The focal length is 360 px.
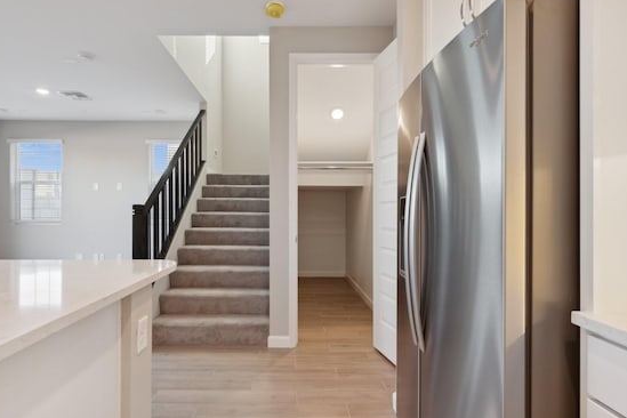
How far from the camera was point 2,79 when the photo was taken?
4.21m

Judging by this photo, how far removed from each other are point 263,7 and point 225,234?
232 cm

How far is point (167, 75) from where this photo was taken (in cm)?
411

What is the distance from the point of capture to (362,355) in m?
2.84

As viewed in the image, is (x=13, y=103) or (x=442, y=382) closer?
(x=442, y=382)

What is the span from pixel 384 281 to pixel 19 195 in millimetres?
6657

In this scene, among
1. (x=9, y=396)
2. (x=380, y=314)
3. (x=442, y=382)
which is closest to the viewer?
(x=9, y=396)

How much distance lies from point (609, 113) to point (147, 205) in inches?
125

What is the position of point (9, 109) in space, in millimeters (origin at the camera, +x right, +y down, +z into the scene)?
(-4717, -1549, 5450)

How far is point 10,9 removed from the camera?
2724 millimetres

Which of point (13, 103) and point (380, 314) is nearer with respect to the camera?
point (380, 314)

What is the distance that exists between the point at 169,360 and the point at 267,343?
78 centimetres

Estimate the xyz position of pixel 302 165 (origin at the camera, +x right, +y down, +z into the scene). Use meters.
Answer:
(-0.16, -0.57, 4.71)

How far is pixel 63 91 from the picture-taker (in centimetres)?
472

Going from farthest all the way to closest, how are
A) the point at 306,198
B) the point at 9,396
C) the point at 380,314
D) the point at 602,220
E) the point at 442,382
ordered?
the point at 306,198 → the point at 380,314 → the point at 442,382 → the point at 602,220 → the point at 9,396

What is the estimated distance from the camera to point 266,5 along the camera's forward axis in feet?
9.07

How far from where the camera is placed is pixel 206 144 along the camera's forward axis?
499 cm

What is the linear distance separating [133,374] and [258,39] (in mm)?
6191

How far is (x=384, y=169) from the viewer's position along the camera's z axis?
2862mm

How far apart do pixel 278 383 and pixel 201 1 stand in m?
2.78

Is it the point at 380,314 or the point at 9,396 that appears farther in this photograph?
the point at 380,314

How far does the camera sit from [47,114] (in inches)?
230

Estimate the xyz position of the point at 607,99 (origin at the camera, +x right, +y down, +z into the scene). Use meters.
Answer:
(0.67, -0.25, 0.87)
